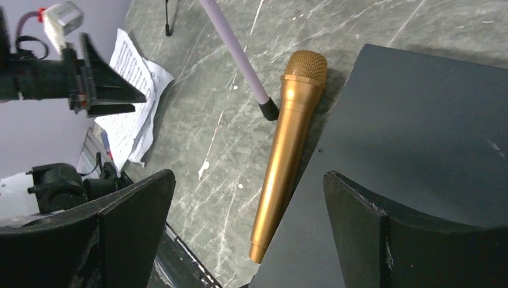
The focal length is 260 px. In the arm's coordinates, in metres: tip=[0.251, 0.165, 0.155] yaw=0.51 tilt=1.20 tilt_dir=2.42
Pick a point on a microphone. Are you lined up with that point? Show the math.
Microphone: at (304, 77)
Spot straight below the gripper: (348, 184)
Error right in the image: about -0.018 m
Error up in the image: about 0.103 m
Image right, in the arm's axes = (cos(yaw), sin(yaw)) = (cos(0.51), sin(0.51)) = (0.873, 0.488)
Image up, in the arm's axes = (-sin(yaw), cos(yaw)) = (-0.488, 0.873)
Move = error right * image right + error up * image up = -0.018 * (0.873, 0.488) + 0.103 * (-0.488, 0.873) = (-0.066, 0.081) m
New position = tip + move = (0.251, 0.165) + (-0.066, 0.081) = (0.185, 0.246) m
Distance to move = sqrt((-0.066)^2 + 0.081^2) = 0.104 m
Lined up (within 0.02 m)? 0.104 >= 0.02, so no
